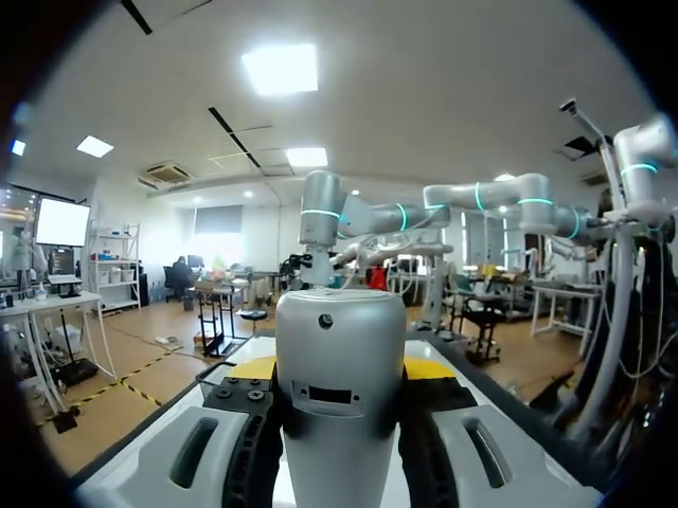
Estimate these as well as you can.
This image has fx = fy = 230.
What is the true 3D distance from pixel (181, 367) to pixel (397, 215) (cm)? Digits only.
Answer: 224.6
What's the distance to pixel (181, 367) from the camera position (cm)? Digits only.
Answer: 154.7
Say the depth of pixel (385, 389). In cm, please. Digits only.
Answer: 7.2
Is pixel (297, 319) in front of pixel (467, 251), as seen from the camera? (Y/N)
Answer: Y
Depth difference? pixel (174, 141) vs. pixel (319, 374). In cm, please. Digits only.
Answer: 197.9
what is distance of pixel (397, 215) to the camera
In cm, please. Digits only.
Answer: 71.2
